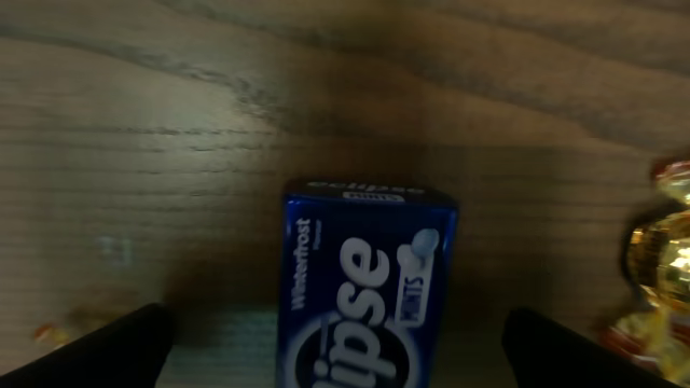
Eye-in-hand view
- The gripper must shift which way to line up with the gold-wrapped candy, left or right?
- Right.
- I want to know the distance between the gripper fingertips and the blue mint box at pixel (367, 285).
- 2.7 cm.
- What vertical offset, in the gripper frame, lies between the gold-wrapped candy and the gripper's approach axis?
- Up 1.3 cm.
